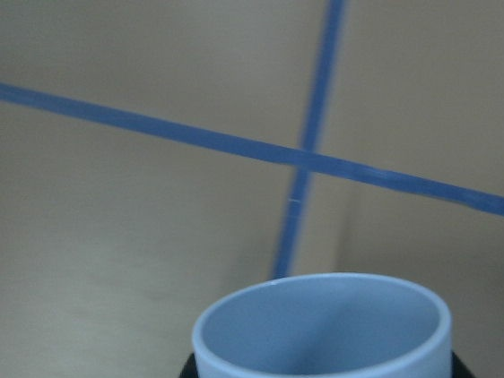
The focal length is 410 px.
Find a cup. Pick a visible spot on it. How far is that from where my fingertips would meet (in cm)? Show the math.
Where the fingertips would meet: at (320, 367), depth ≈ 16.0 cm
Cup: at (325, 351), depth ≈ 15.7 cm
Forward = object depth − fingertip depth = 15.7 − 16.0 = -0.3 cm
Right of the fingertips ≈ 0.2 cm
Down from the fingertips ≈ -0.7 cm
Total distance = √(forward² + right² + down²) = √((-0.3)² + 0.2² + (-0.7)²) = 0.8 cm
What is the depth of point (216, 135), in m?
0.228
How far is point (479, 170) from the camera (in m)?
0.220
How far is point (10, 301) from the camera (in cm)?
22.9
